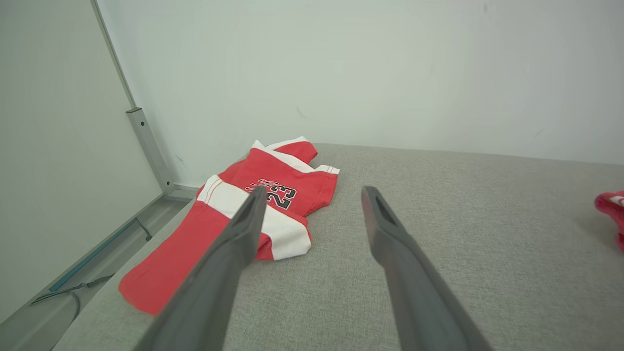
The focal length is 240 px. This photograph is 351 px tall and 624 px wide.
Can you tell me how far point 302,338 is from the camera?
6.87 inches

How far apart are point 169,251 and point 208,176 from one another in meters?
0.604

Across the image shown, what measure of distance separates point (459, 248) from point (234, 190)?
234 mm

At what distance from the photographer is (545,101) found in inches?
18.65

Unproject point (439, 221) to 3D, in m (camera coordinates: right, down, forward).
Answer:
(0.138, 0.058, 0.252)

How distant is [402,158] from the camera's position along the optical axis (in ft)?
1.283

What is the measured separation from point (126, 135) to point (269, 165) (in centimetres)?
60.4

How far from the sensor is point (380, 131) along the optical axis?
59.0 cm

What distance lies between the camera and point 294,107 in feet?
2.022

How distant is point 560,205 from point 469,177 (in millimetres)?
98

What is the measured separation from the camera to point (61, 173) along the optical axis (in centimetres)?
54.3

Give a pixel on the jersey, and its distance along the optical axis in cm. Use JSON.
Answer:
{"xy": [227, 199], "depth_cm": 25.7}

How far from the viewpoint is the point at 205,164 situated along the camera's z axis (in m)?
0.780

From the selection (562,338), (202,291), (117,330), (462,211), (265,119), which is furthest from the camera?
(265,119)

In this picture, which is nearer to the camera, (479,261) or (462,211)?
(479,261)

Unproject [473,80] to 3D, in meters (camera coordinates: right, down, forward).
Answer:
(0.343, -0.182, 0.492)

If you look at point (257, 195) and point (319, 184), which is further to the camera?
point (319, 184)

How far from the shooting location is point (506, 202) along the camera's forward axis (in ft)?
0.888
